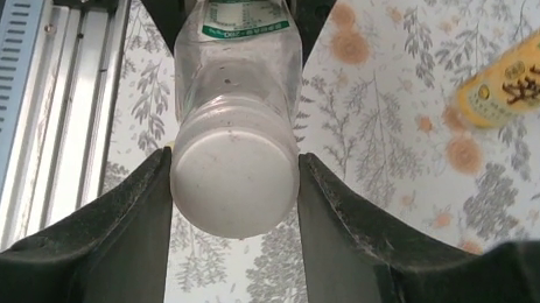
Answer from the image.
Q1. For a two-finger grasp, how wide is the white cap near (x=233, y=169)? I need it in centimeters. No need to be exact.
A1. 4 centimetres

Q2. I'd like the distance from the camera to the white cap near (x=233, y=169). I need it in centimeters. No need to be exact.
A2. 14 centimetres

